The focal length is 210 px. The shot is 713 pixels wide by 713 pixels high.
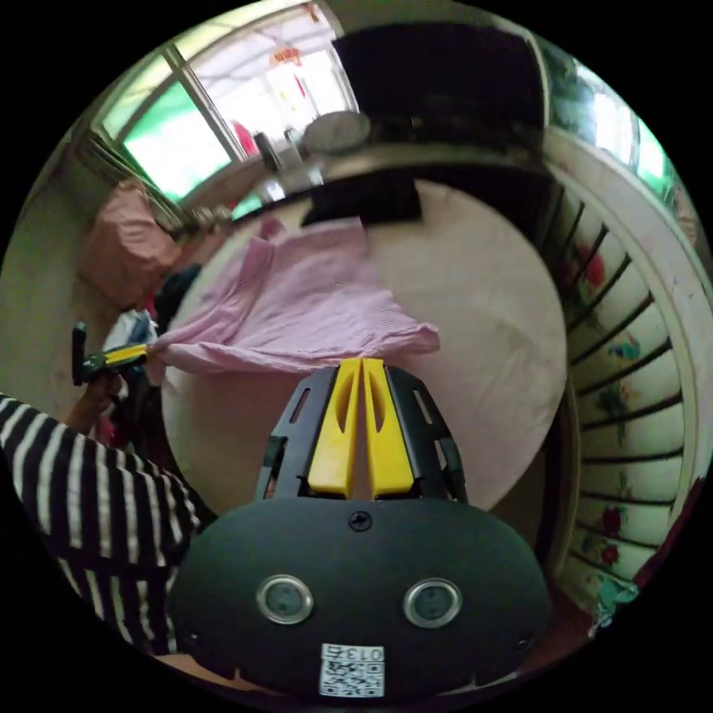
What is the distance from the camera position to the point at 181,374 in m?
0.434

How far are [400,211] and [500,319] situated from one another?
1.065 feet

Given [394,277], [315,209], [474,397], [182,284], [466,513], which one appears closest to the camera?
[466,513]

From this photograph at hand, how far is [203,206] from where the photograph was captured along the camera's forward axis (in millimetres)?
1014

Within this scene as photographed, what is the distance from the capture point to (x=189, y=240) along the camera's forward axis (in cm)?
113.2

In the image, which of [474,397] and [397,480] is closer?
[397,480]

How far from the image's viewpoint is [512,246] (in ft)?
1.046

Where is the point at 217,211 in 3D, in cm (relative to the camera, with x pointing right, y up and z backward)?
(-85.3, 91.1, -88.2)

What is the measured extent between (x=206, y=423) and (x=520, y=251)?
73.6 cm

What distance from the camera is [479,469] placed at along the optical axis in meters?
0.215

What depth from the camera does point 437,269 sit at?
33.9 centimetres

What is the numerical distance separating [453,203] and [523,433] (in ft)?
1.762

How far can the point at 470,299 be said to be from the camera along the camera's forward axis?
301mm

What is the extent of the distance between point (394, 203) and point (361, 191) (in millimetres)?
136

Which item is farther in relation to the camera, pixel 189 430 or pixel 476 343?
pixel 189 430

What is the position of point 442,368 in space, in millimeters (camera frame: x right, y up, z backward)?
(117, -9, -274)

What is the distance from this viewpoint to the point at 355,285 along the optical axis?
0.367 metres

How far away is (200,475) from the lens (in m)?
0.315

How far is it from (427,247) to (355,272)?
154 millimetres

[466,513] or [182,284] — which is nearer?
[466,513]

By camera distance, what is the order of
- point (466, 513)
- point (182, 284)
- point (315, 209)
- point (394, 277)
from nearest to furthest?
point (466, 513) < point (394, 277) < point (315, 209) < point (182, 284)

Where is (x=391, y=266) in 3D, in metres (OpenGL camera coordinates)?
(0.064, 0.182, -0.368)

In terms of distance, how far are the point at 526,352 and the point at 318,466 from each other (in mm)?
323
